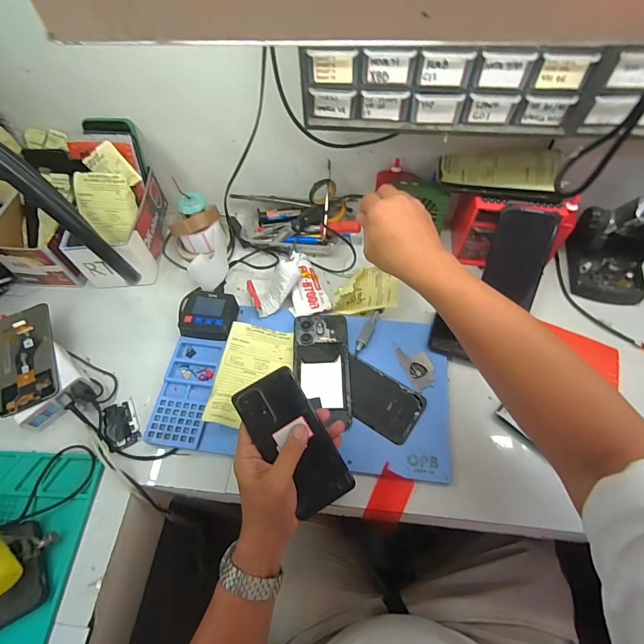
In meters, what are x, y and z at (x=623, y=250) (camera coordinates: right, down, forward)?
(0.457, -0.106, 0.551)

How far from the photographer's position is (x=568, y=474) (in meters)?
0.321

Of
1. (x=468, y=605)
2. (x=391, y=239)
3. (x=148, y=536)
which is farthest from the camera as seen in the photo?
(x=468, y=605)

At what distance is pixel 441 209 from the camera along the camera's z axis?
544 millimetres

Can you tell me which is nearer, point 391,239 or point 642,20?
point 642,20

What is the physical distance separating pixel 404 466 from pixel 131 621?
15.64 inches

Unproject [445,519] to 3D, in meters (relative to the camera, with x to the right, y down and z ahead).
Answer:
(0.142, 0.228, 0.407)

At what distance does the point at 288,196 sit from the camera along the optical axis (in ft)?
2.095

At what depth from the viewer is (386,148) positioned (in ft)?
1.847

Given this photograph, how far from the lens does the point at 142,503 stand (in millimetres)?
449

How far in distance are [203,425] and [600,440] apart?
1.371ft

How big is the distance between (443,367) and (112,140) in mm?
571

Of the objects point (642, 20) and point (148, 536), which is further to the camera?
point (148, 536)

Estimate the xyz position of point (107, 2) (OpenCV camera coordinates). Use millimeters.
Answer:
(-102, -152, 181)

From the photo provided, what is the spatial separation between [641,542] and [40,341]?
663 mm

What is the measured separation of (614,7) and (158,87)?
55.8 cm

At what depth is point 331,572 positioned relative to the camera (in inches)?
21.66

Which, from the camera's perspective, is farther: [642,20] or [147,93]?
[147,93]

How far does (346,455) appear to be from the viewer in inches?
17.34

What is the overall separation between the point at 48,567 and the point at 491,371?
1.692 ft

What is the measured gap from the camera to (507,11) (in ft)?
0.566

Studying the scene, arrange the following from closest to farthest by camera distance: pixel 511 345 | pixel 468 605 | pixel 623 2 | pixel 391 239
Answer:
pixel 623 2, pixel 511 345, pixel 391 239, pixel 468 605

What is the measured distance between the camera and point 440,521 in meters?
0.407
